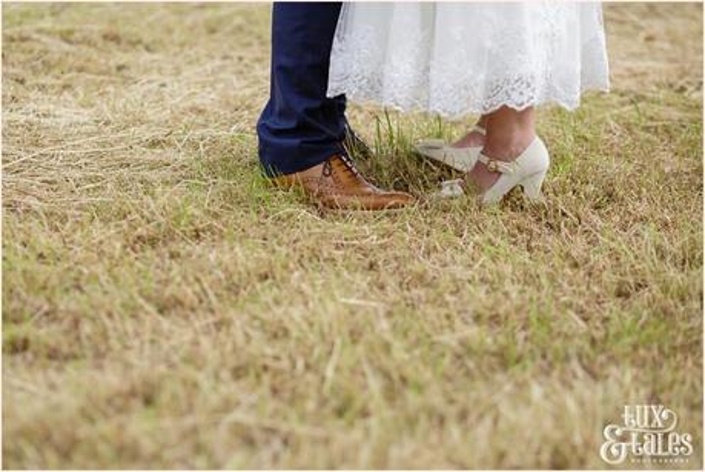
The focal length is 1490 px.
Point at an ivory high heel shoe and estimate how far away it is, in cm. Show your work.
Position in the image: (518, 172)
Opposite edges: (483, 194), (549, 157)
Span in pixels = √((549 - 483)² + (194 - 157)²) = 76 px
True span ≈ 14.5 cm
Distance from the camera = focal length × true span / span in pixels = 1490 × 14.5 / 76 = 284.3 cm
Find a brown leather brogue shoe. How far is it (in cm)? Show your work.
Position in the image: (341, 186)
Opposite edges: (272, 179), (410, 202)
Span in pixels = √((410 - 272)² + (202 - 179)²) = 140 px
True span ≈ 27.0 cm
Distance from the camera = focal length × true span / span in pixels = 1490 × 27.0 / 140 = 287.4 cm
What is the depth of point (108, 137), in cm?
317.5
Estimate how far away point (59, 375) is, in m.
2.216
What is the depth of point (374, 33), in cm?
271.0
